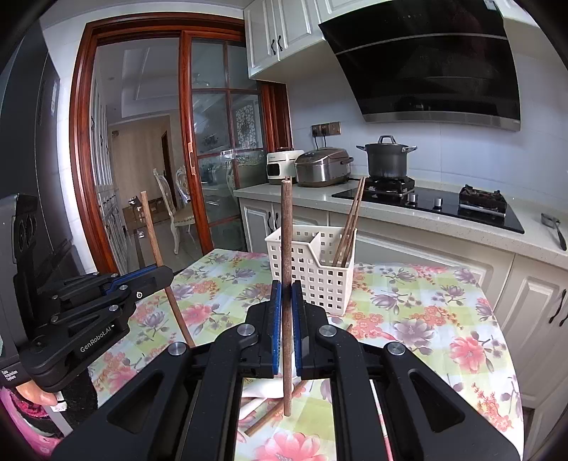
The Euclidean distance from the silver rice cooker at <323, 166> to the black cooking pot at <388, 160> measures 39 centimetres.
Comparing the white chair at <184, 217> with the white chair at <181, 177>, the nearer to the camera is the white chair at <184, 217>.
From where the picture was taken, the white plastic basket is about 37 centimetres away.
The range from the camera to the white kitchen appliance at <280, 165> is 135 centimetres.
